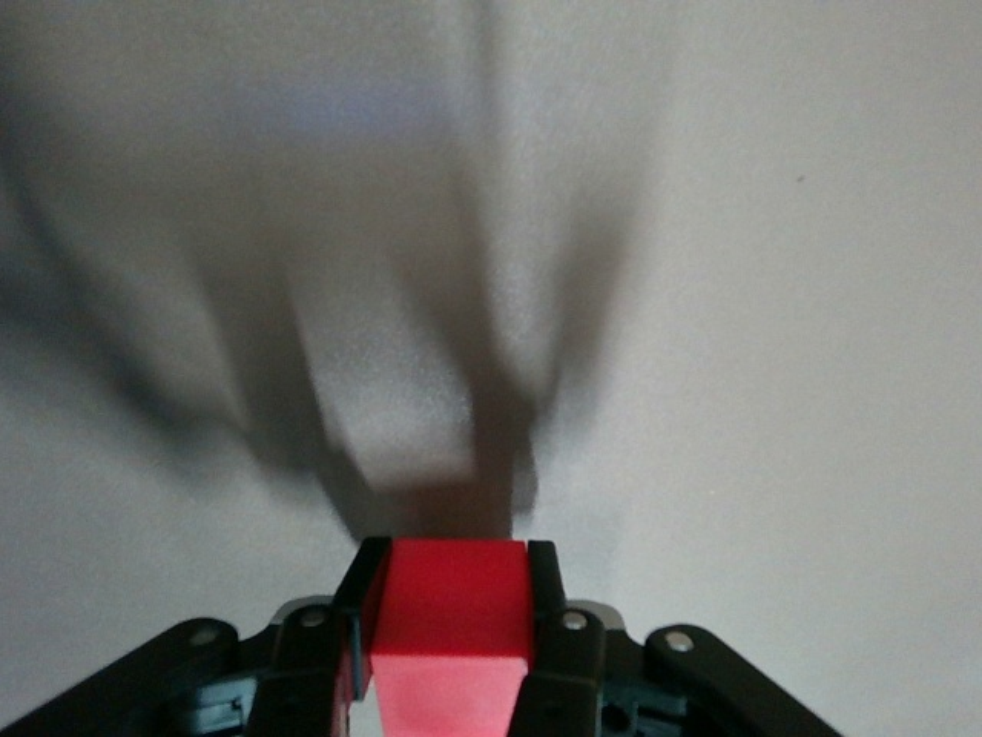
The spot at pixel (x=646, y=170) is 0.000 m above the work surface.
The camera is 0.109 m above the work surface.
